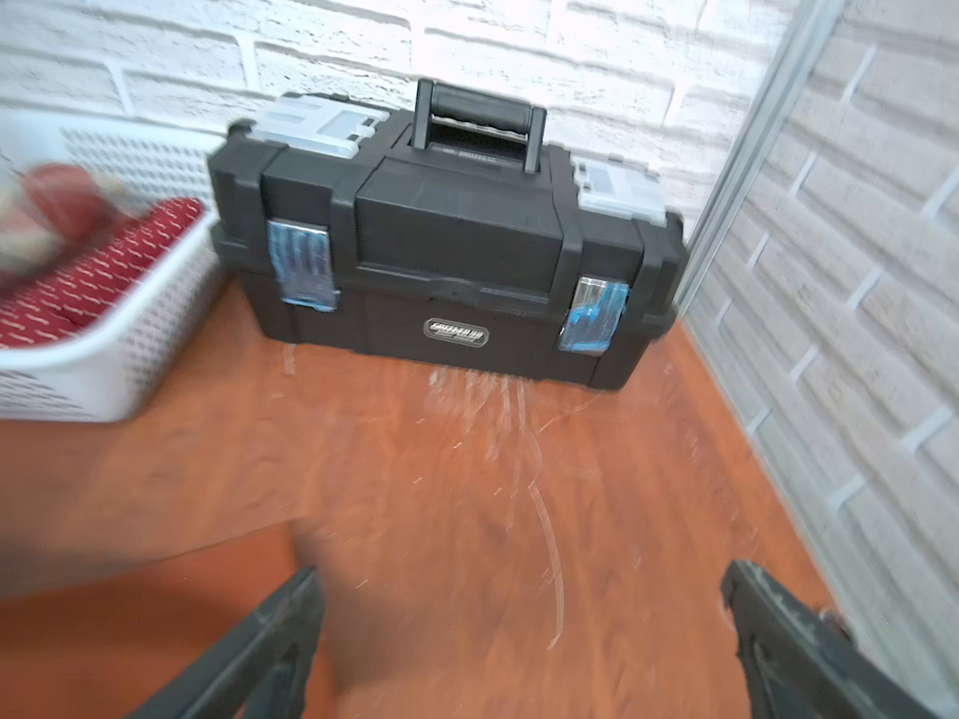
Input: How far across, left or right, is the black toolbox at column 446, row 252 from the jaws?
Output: Estimate: 3.0 inches to the left.
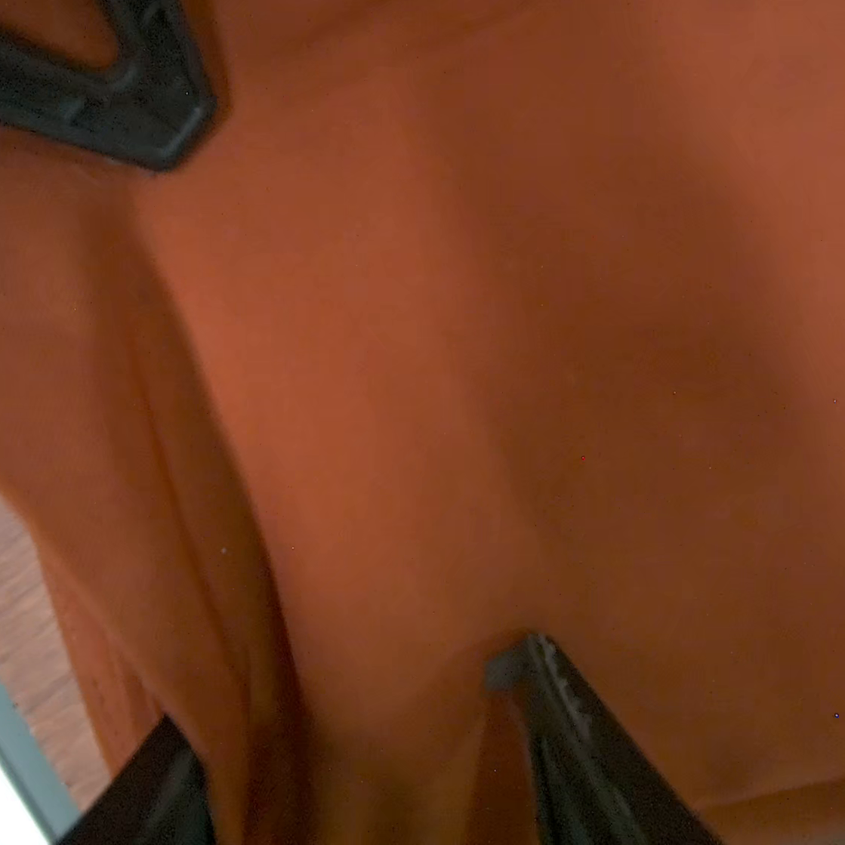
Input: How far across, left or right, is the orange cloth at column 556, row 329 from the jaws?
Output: Estimate: 1.1 inches to the right.
